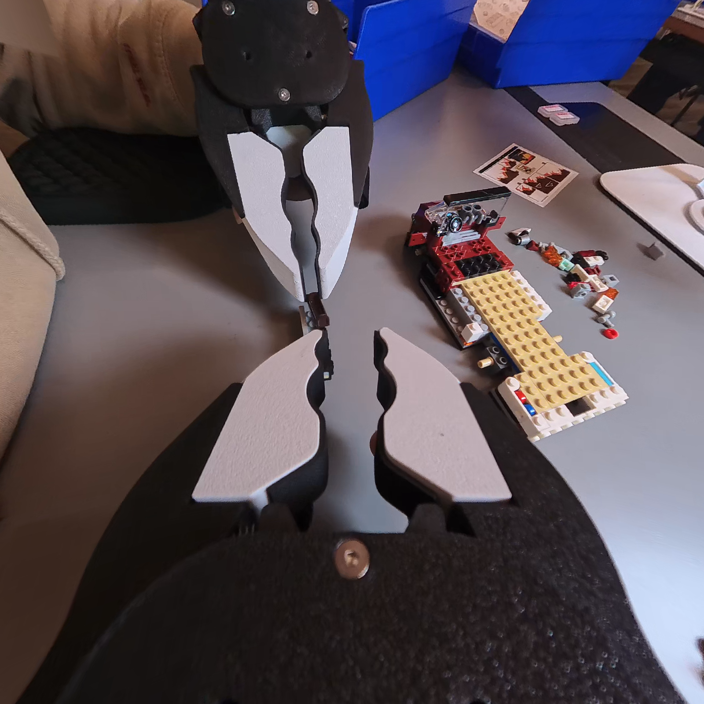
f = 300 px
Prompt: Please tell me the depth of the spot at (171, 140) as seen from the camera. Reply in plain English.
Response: The photo places the spot at (171, 140) at a depth of 276 millimetres.

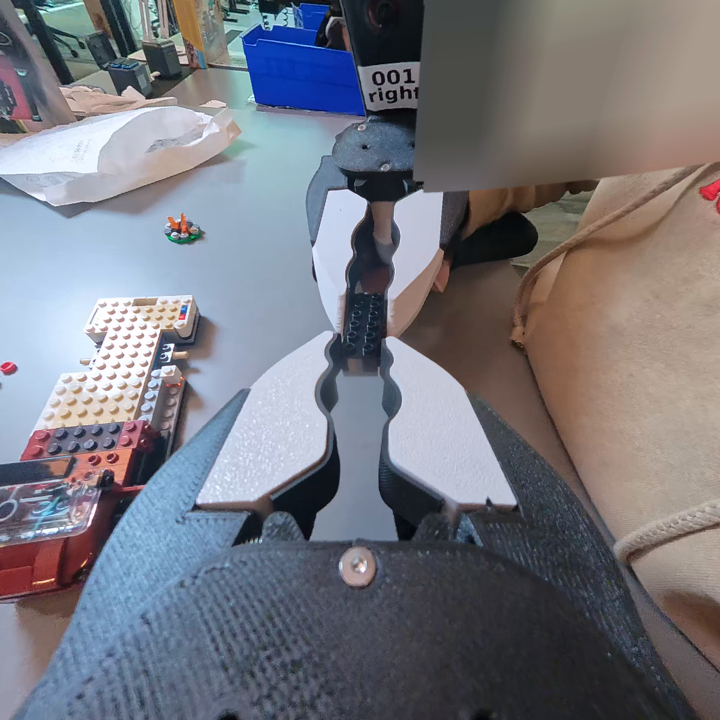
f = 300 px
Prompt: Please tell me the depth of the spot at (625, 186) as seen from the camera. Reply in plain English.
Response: The photo places the spot at (625, 186) at a depth of 195 millimetres.

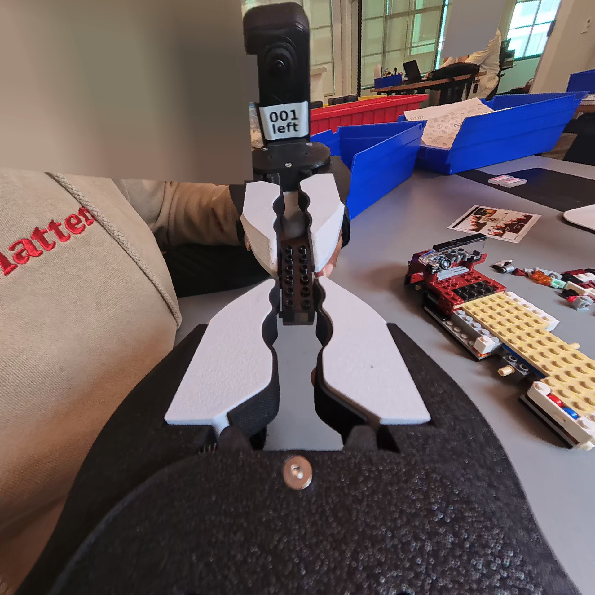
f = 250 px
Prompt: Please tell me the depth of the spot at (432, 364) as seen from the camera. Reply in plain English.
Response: The photo places the spot at (432, 364) at a depth of 78 millimetres.

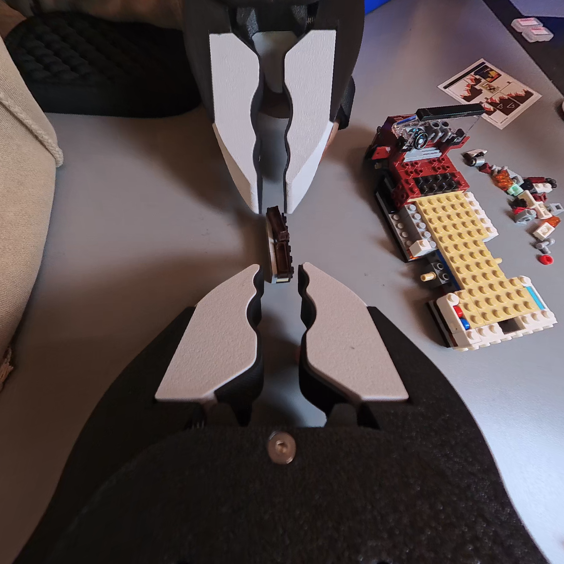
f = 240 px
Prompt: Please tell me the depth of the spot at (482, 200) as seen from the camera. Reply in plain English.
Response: The photo places the spot at (482, 200) at a depth of 209 millimetres.

